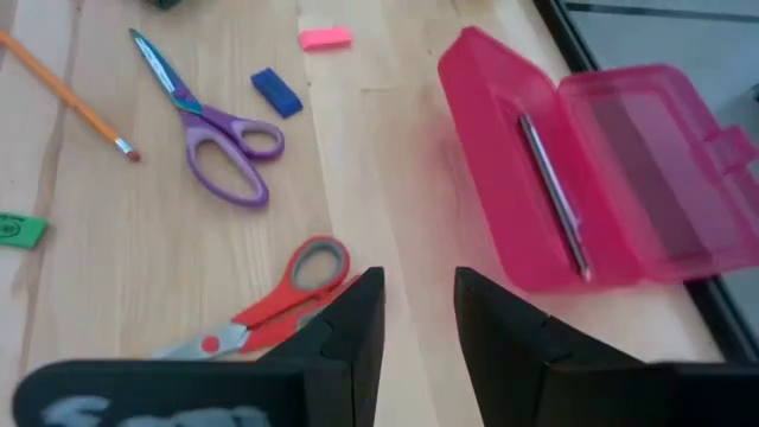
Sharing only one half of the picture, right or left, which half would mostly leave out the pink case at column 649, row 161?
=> Left.
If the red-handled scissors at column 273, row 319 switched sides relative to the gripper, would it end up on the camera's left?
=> No.
